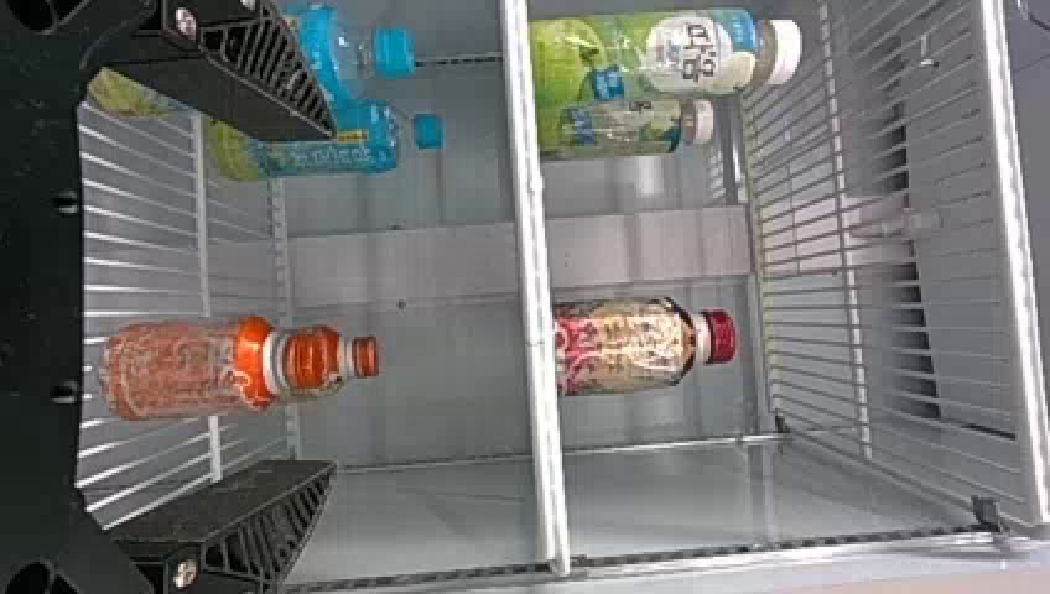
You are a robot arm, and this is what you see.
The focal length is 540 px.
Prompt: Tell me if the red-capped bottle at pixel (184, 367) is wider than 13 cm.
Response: No

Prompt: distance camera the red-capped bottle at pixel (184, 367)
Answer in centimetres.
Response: It's 33.7 cm away.

